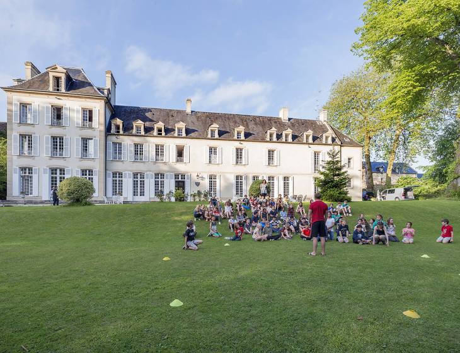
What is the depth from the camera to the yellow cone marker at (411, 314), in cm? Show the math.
Edges: (403, 312), (420, 317)
Actual size across the view ≈ 24.0 cm
Apparent size = √((420 - 403)² + (317 - 312)²) = 18 px
Focal length ≈ 270 px
Distance = focal length × actual size / apparent size = 270 × 24.0 / 18 = 360.0 cm
